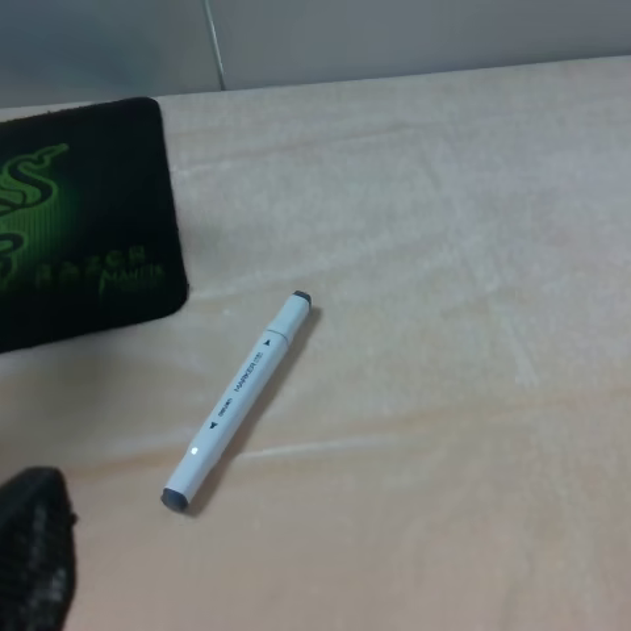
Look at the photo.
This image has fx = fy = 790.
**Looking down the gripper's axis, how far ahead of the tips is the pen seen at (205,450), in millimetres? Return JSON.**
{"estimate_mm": 251}

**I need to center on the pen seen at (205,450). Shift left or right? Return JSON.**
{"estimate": "left"}

